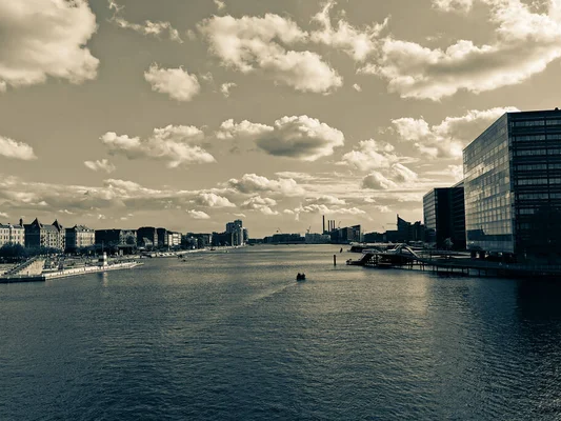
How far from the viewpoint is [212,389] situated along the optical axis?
131ft

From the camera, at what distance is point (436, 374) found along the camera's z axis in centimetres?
4246

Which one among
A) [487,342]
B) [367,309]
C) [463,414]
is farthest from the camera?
[367,309]

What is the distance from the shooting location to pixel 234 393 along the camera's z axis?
1534 inches

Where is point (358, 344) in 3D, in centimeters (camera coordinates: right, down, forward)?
(987, 1703, 5354)

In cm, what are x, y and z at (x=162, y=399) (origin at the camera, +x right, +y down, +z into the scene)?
(-1043, 1679, 3793)

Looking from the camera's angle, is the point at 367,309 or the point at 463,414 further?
the point at 367,309

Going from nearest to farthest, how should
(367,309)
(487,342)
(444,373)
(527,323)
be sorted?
1. (444,373)
2. (487,342)
3. (527,323)
4. (367,309)

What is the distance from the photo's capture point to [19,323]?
71216 mm

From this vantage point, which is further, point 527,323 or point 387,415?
point 527,323

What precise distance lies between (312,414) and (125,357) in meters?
26.4

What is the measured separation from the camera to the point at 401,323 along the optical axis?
65.6 m

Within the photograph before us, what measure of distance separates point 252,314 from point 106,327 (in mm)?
23605

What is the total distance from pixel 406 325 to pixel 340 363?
21625mm

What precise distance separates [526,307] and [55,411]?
73.9 m

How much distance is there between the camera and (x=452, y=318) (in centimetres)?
6852

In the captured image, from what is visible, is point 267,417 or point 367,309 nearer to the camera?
point 267,417

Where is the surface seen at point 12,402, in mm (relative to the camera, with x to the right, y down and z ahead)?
(-23730, 17039, 38184)

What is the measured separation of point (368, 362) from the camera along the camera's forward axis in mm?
46513

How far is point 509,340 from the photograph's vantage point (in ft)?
176

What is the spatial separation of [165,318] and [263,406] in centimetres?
4205

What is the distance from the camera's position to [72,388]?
41.0 metres

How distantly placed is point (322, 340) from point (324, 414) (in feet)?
71.2
